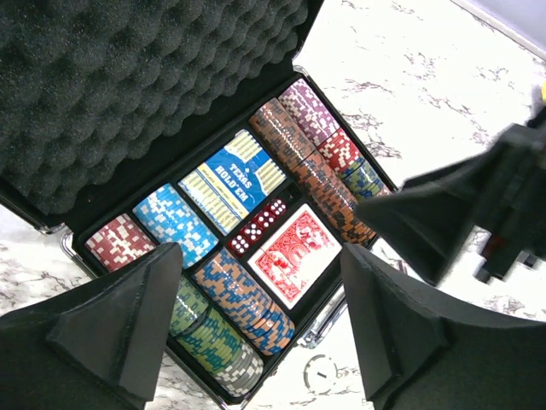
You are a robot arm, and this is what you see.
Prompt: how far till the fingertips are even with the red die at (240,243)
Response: Still 9.6 centimeters.

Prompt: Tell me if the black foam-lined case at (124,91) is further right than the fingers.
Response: Nope

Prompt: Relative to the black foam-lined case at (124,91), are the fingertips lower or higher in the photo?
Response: In the photo, the fingertips appear lower than the black foam-lined case at (124,91).

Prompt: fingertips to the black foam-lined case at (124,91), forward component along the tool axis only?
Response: 11.0 centimeters forward.

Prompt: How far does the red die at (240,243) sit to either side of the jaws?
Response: Just about 2.7 centimeters left.

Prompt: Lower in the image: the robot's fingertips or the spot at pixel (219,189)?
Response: The robot's fingertips are lower in the image.

